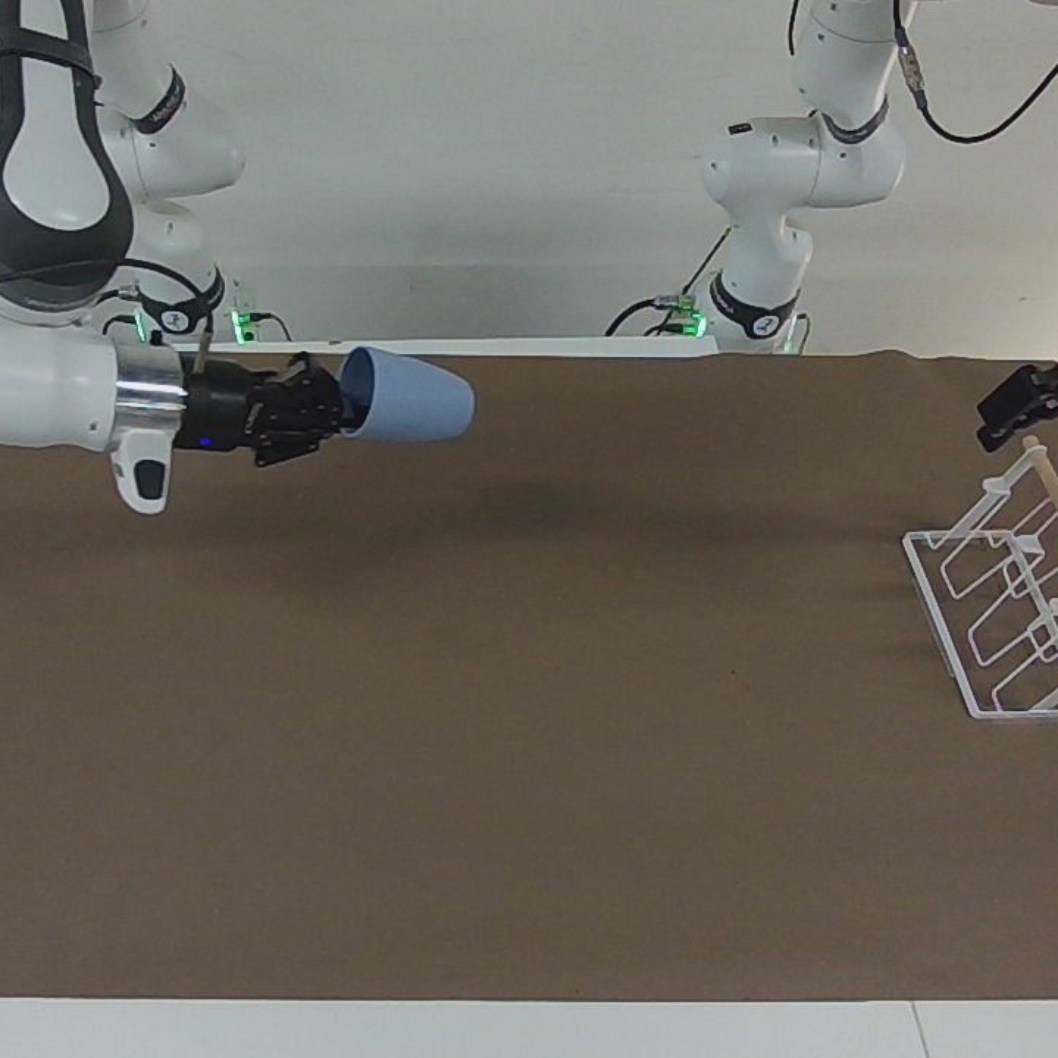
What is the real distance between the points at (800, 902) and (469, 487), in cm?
56.9
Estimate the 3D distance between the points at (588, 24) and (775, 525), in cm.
94.6
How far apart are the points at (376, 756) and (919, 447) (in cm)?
78.6
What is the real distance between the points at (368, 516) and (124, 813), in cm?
41.6
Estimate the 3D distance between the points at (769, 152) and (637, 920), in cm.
88.9
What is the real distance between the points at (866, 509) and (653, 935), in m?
0.576
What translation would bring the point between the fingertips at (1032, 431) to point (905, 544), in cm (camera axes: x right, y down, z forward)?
3.3, 10.1, 28.5
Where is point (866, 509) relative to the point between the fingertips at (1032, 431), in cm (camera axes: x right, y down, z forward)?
0.3, 5.9, 32.1
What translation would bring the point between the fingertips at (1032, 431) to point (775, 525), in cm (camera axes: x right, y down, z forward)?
-11.4, 7.9, 30.2
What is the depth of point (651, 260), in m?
1.903
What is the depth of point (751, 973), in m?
0.792
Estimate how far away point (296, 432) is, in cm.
76.6
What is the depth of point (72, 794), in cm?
87.9
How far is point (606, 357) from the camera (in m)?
1.246
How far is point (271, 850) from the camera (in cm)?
85.3
